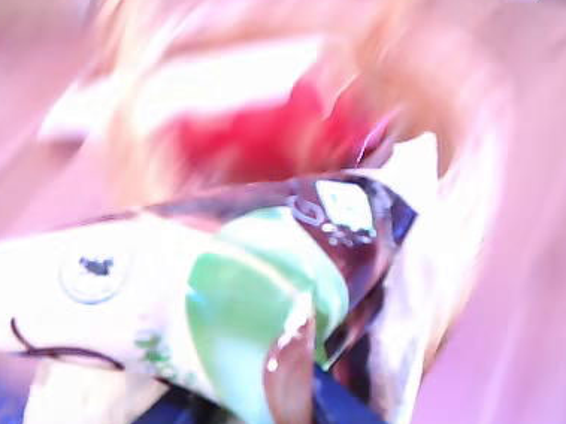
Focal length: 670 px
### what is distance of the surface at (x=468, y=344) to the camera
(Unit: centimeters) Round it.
I'd estimate 40 centimeters.

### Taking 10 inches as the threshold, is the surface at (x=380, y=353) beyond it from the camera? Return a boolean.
False

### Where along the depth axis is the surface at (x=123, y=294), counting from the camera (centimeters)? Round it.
Somewhere near 10 centimeters.

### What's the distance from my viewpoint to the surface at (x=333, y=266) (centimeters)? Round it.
I'd estimate 12 centimeters.

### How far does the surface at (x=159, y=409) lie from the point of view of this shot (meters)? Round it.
Estimated at 0.11 meters.

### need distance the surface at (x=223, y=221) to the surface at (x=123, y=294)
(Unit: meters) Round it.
Best guess: 0.02 meters.

